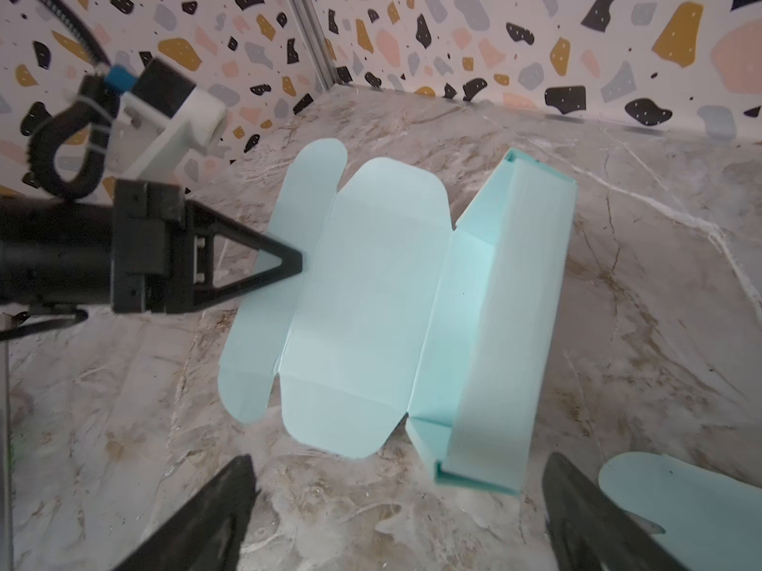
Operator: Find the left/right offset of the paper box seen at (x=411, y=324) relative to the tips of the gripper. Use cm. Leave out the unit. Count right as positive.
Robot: 1.3
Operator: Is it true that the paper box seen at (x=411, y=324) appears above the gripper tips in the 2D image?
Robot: yes
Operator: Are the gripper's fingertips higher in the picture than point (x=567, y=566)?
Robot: yes
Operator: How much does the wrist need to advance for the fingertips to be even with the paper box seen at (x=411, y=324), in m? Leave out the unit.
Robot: 0.152
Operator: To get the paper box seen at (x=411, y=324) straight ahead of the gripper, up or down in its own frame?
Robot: down
